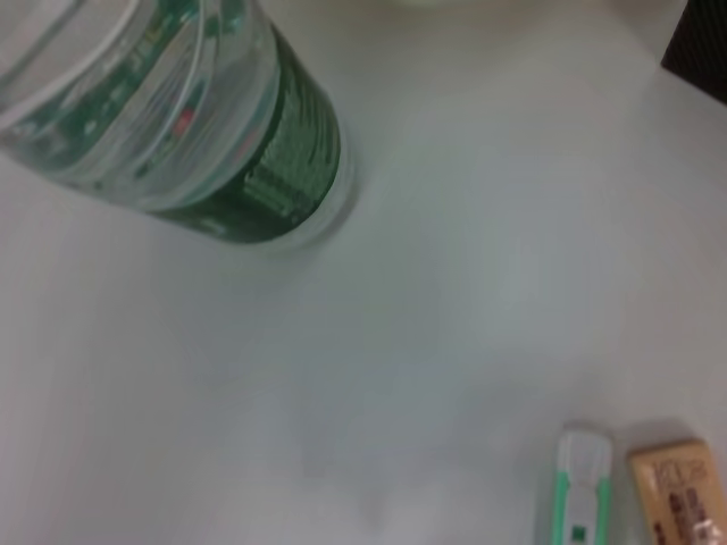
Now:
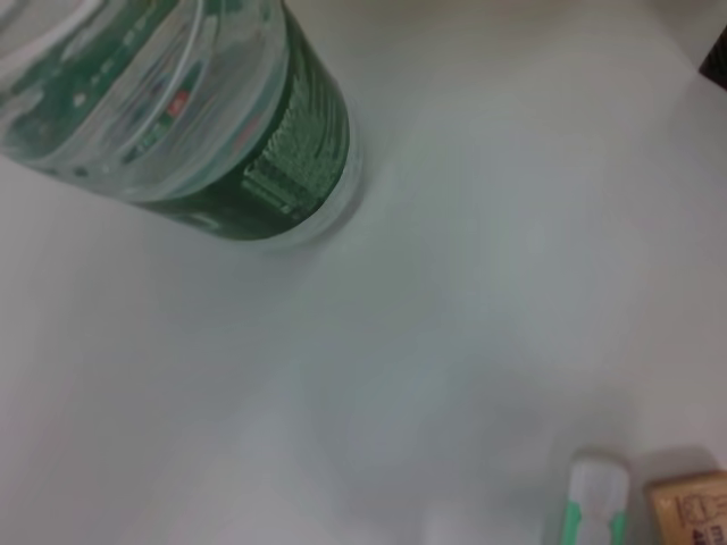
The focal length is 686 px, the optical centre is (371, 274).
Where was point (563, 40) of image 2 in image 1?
[535, 45]
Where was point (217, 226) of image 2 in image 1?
[222, 231]
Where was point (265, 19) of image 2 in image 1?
[257, 42]
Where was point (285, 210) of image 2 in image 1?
[284, 213]
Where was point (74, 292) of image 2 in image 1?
[90, 300]
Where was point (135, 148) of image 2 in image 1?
[147, 162]
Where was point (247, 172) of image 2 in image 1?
[247, 179]
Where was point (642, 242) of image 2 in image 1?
[615, 229]
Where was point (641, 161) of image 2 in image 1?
[611, 154]
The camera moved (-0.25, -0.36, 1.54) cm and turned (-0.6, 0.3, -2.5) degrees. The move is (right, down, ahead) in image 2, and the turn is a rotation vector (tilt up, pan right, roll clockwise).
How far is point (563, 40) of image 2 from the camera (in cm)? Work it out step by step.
In image 1: (535, 45)
Lens distortion: small
Corrected for the turn = (535, 45) rotated by (0.6, -0.3, 2.5) degrees = (542, 45)
Shift in x = 542 - 563 = -21 px
Pixels from centre = 542 - 371 = 171 px
Depth = (focal length * move right - pixels from centre * move ahead) / shift = (686 * (-0.25) - 171 * 1.54) / (-21) = (-171.5 - 263.34) / (-21) = -434.84 / (-21) = 20.7 cm
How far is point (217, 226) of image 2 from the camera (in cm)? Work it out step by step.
In image 1: (222, 231)
Lens distortion: small
Corrected for the turn = (222, 231) rotated by (0.6, -0.3, 2.5) degrees = (220, 217)
Shift in y = 217 - 226 = -9 px, too small to triangulate
Depth ~ 16.8 cm
